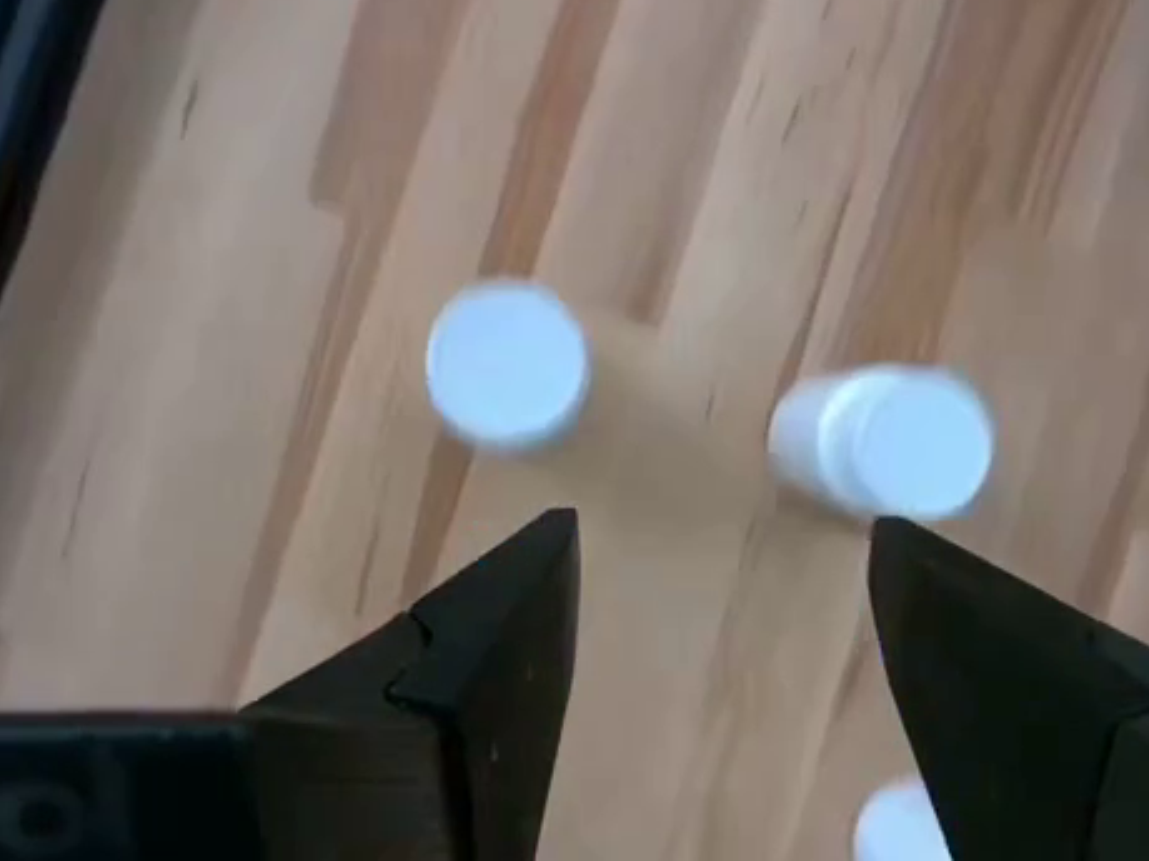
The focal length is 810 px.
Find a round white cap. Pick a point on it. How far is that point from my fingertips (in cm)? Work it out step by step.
Where the fingertips would meet: at (739, 559), depth: about 11.0 cm
Round white cap: at (504, 356), depth: about 18.1 cm
Ahead = object depth - fingertip depth = 18.1 - 11.0 = 7.1 cm
Right of the fingertips: about -4.6 cm
Down from the fingertips: about -3.3 cm
Straight-line distance = sqrt(ahead^2 + right^2 + down^2) = sqrt(7.1^2 + (-4.6)^2 + (-3.3)^2) = 9.1 cm
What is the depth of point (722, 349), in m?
0.26
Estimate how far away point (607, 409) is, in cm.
25.4
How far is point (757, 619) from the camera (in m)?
0.26
